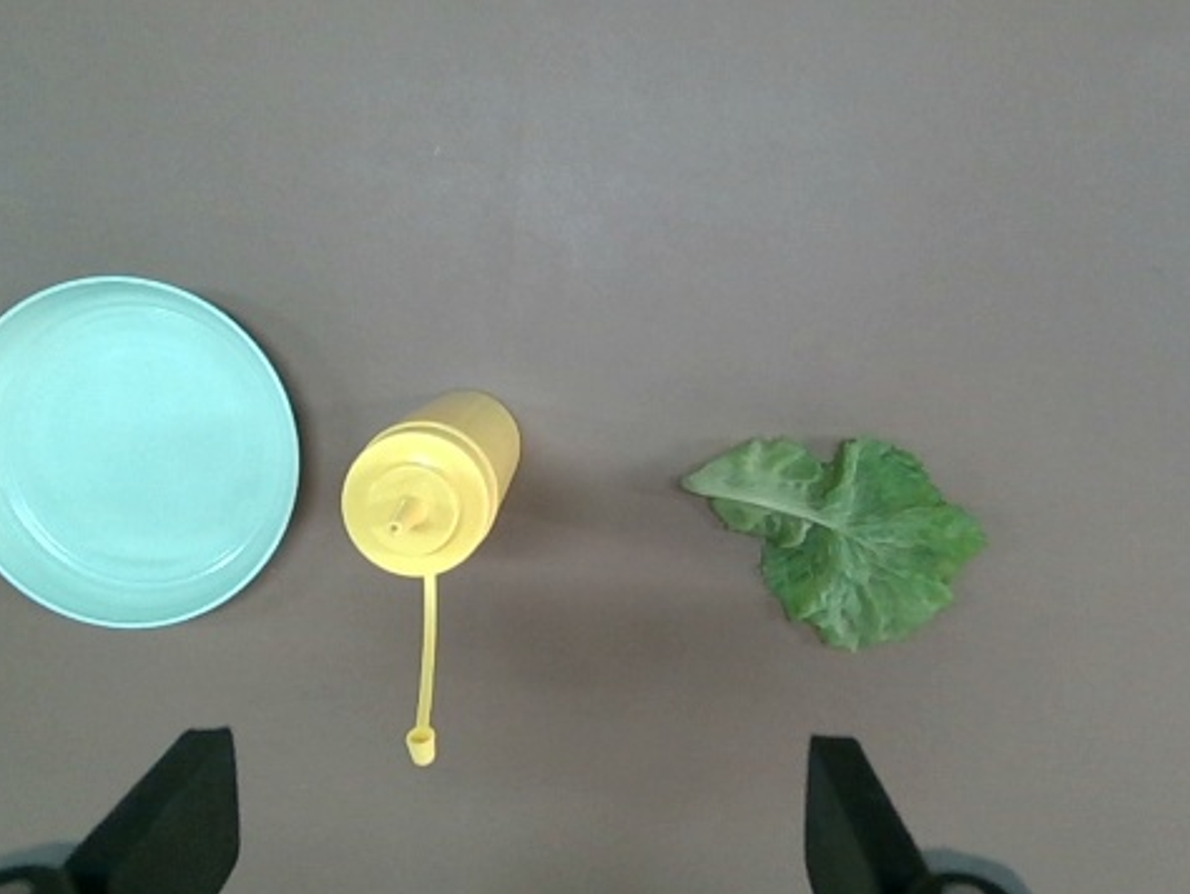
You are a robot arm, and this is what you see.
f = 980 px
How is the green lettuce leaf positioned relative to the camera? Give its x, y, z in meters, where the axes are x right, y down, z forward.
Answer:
(0.154, 0.079, 0.551)
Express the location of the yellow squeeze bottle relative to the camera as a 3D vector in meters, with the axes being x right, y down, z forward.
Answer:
(-0.069, 0.033, 0.396)
